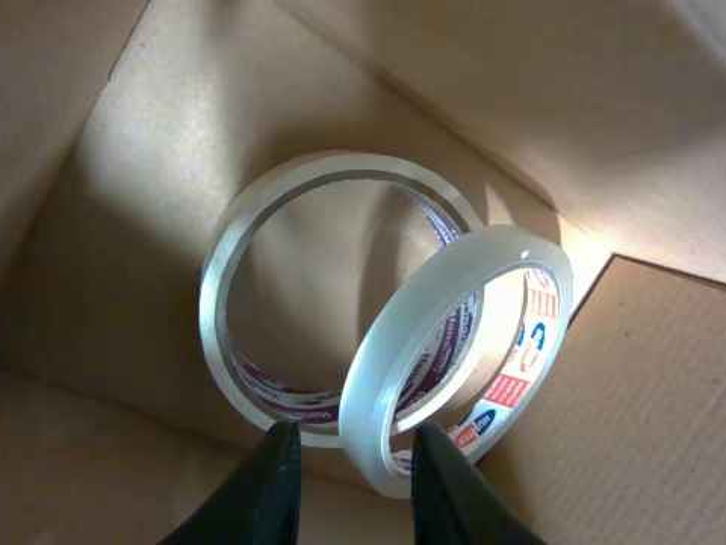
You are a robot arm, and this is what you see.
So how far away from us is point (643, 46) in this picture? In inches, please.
Seen from the camera, point (643, 46) lies at a depth of 3 in.
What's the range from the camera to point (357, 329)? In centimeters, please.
Point (357, 329) sits 17 cm from the camera.
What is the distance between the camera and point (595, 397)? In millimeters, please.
From the lens, point (595, 397) is about 175 mm away.
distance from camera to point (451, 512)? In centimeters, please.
The distance between the lens and point (451, 512) is 6 cm.
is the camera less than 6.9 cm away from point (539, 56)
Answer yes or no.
no
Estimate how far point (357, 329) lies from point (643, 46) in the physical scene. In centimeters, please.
Point (643, 46) and point (357, 329) sit about 12 cm from each other.
